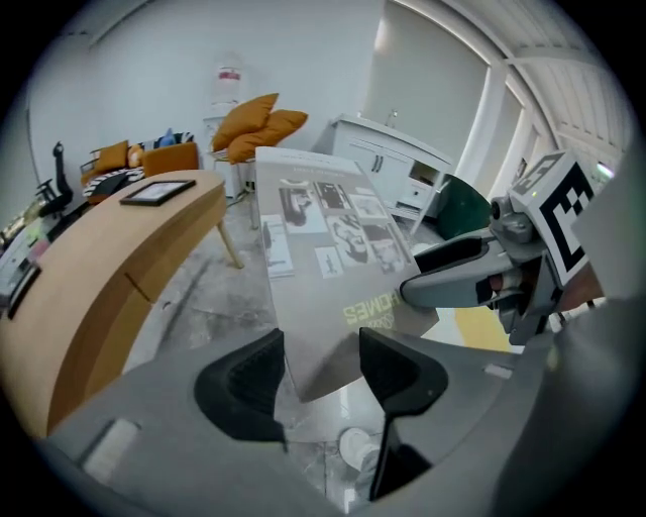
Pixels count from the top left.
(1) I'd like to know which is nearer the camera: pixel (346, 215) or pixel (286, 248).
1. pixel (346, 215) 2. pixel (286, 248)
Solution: 2
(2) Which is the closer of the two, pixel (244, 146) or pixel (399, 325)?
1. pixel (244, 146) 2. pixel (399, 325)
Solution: 2
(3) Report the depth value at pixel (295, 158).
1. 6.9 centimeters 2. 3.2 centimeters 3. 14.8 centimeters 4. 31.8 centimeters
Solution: 3
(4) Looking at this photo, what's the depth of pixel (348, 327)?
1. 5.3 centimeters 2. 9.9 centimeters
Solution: 2
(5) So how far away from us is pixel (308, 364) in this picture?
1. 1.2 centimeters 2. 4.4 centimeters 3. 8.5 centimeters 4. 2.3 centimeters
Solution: 3
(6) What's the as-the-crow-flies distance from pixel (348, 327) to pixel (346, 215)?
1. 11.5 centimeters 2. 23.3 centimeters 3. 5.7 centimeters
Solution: 1
